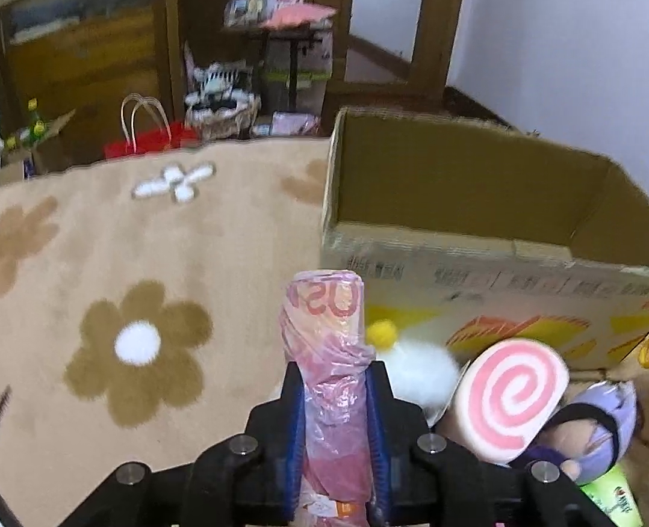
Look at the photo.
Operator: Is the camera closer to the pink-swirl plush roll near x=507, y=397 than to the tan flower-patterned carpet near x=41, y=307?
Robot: Yep.
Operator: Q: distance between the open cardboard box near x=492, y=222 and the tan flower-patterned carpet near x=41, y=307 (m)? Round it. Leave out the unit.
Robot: 0.41
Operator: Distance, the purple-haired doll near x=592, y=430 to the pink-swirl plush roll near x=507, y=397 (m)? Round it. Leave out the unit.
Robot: 0.05
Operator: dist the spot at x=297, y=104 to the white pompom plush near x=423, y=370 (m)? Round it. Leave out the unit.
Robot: 1.53
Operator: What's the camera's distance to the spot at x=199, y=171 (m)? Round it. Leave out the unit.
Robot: 0.40
